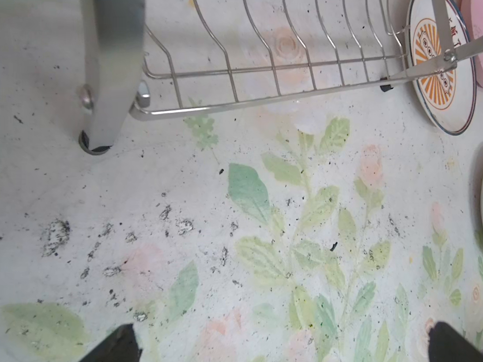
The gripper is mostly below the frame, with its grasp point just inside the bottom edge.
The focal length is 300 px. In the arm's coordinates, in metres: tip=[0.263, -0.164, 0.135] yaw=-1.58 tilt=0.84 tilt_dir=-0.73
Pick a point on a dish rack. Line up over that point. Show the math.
Dish rack: at (300, 62)
Going straight down, the gripper lands at: (167, 279)
Error right in the picture ≈ 0.110 m
Error up in the picture ≈ 0.169 m
Picture right, in the arm's axes = (cos(yaw), sin(yaw)) = (cos(-1.58), sin(-1.58)) = (-0.009, -1.000)
Picture up, in the arm's axes = (-sin(yaw), cos(yaw)) = (1.000, -0.009)
Move = error right × picture right + error up × picture up = 0.110 × (-0.009, -1.000) + 0.169 × (1.000, -0.009) = (0.168, -0.112) m
Goal = tip + move = (0.263, -0.164) + (0.168, -0.112) = (0.431, -0.276) m
Distance to move = √(0.168² + (-0.112)²) = 0.202 m
Lined up already (within 0.02 m)? 0.202 ≥ 0.02, so no
